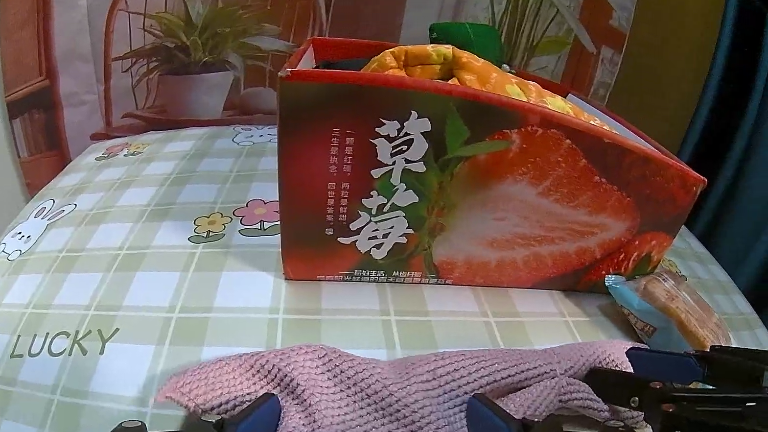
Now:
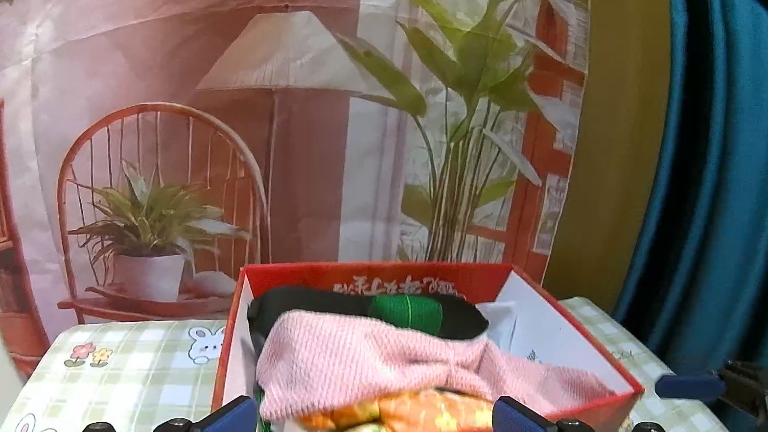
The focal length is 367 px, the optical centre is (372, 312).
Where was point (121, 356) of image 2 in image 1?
[159, 146]
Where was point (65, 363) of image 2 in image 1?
[96, 158]
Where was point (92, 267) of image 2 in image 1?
[133, 91]
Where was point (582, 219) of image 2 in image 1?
[632, 99]
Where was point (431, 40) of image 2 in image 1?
out of view
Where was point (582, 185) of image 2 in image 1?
[634, 67]
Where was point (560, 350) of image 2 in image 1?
hidden
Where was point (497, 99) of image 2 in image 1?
out of view
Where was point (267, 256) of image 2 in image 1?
hidden
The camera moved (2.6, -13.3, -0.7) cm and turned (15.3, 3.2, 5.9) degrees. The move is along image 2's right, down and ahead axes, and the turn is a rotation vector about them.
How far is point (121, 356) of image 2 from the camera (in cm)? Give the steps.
Match in image 1: (159, 146)
Lens distortion: too large to triangulate
Estimated depth ≈ 39.2 cm
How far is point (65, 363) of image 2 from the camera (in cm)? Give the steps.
Match in image 1: (96, 158)
Lens distortion: too large to triangulate
Estimated depth ≈ 35.8 cm
